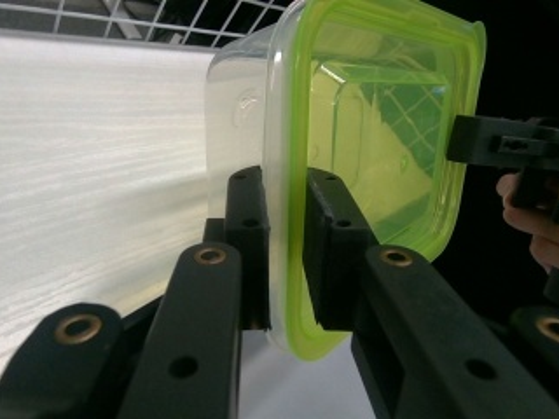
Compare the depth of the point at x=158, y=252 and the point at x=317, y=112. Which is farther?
point at x=158, y=252
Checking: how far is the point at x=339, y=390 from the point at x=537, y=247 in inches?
10.1
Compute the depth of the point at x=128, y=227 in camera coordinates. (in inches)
13.8
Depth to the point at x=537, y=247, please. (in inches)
10.0
